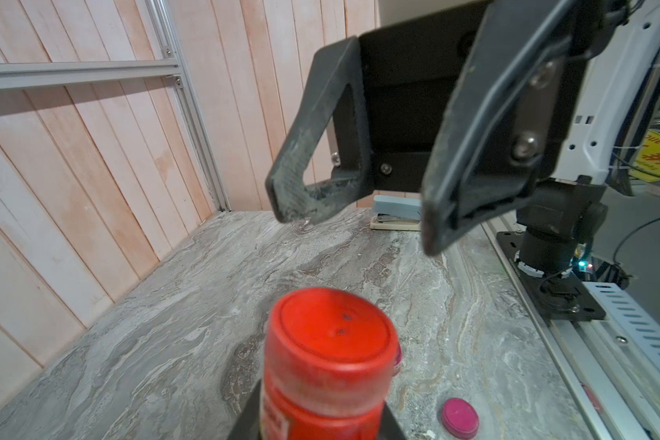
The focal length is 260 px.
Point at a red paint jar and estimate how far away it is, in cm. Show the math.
Pixel: (329, 355)
Edge pixels: (263, 374), (389, 385)
Apparent span = sqrt((389 - 263)^2 + (385 - 374)^2) = 126 px
Real span ≈ 2.9 cm
Depth = focal length * real span / apparent span = 260 * 2.9 / 126 = 6.0 cm
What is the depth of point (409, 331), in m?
0.364
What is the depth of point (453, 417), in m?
0.267
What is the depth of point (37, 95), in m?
0.417
